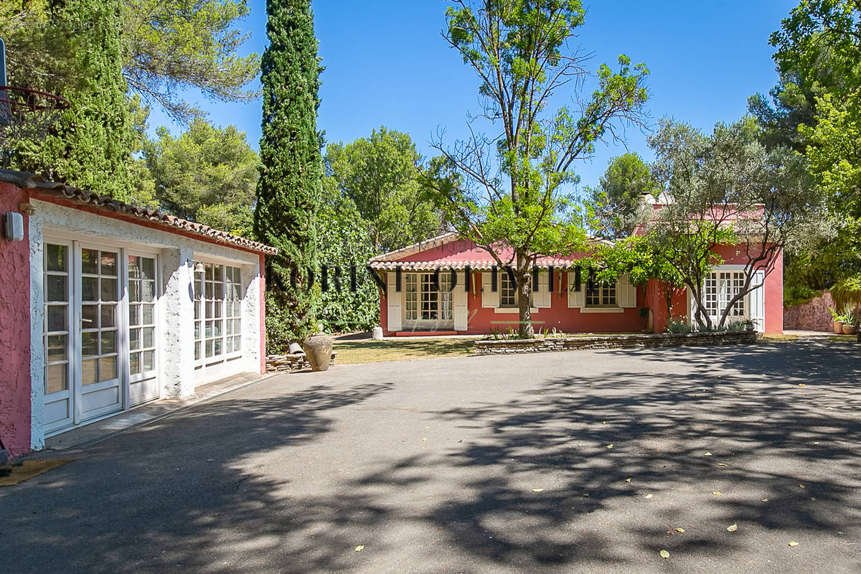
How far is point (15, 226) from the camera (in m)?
5.191
